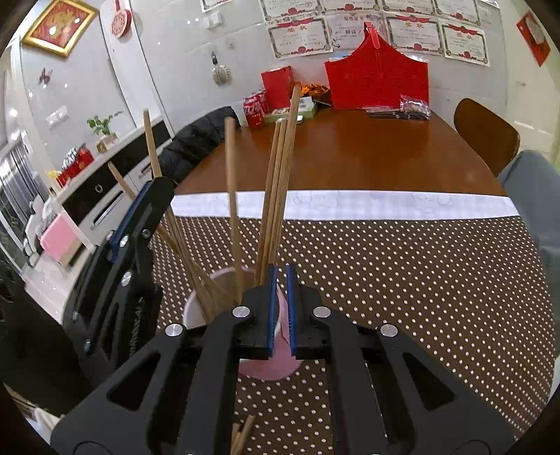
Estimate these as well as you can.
depth of the point at x=247, y=170
Reply in plain English. -> The point at x=247, y=170 sits about 52.1 cm away.
Which sits closer to the camera, the point at x=202, y=303 or the point at x=150, y=258, in this frame? Reply in plain English. -> Should be the point at x=150, y=258.
Range to the point at x=202, y=292? Reply in plain English. -> Depth: 15.7 cm.
Is it the point at x=443, y=202 or the point at x=377, y=146 that's closer to the camera? Reply in plain English. -> The point at x=443, y=202 is closest.
Give the depth of the point at x=188, y=161 relative to the camera. Reply in plain English. -> About 70.0 cm.
Work out how far the point at x=247, y=170 is from the point at x=188, y=161. Reply in plain English. -> It's about 31.6 cm.
How far does the point at x=377, y=146 sit from the point at x=443, y=202? Reply in plain English. -> My estimate is 24.7 cm.
